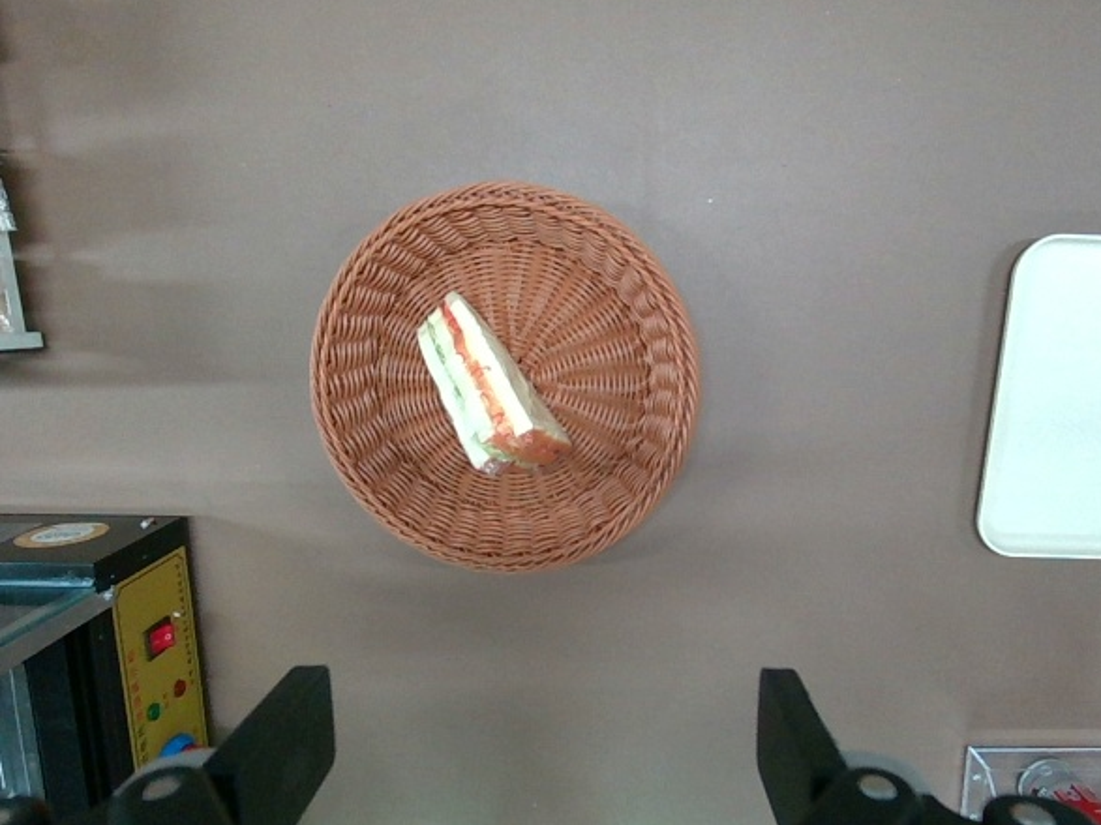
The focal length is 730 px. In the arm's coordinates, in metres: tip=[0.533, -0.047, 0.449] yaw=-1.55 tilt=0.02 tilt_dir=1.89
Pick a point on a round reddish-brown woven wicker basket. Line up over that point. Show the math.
Round reddish-brown woven wicker basket: pixel (619, 270)
Spot straight below the gripper: (599, 418)
Gap right in the image ≈ 0.018 m
Gap up in the image ≈ 0.116 m
Image right, in the arm's axes = (cos(yaw), sin(yaw)) = (cos(-1.55), sin(-1.55)) = (0.021, -1.000)
Image up, in the arm's axes = (-sin(yaw), cos(yaw)) = (1.000, 0.021)
Move = gap right * image right + gap up * image up = 0.018 * (0.021, -1.000) + 0.116 * (1.000, 0.021) = (0.116, -0.016) m
New position = tip + move = (0.533, -0.047) + (0.116, -0.016) = (0.649, -0.063) m
Length of the move = sqrt(0.116^2 + (-0.016)^2) = 0.117 m
Lined up before moving (within 0.02 m)? 0.117 >= 0.02, so no
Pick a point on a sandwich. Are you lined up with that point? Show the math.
Sandwich: pixel (488, 385)
Spot straight below the gripper: (599, 418)
Gap right in the image ≈ -0.073 m
Gap up in the image ≈ 0.036 m
Image right, in the arm's axes = (cos(yaw), sin(yaw)) = (cos(-1.55), sin(-1.55)) = (0.021, -1.000)
Image up, in the arm's axes = (-sin(yaw), cos(yaw)) = (1.000, 0.021)
Move = gap right * image right + gap up * image up = -0.073 * (0.021, -1.000) + 0.036 * (1.000, 0.021) = (0.034, 0.074) m
New position = tip + move = (0.533, -0.047) + (0.034, 0.074) = (0.567, 0.027) m
Length of the move = sqrt(0.034^2 + 0.074^2) = 0.081 m
Lined up (within 0.02 m)? 0.081 >= 0.02, so no
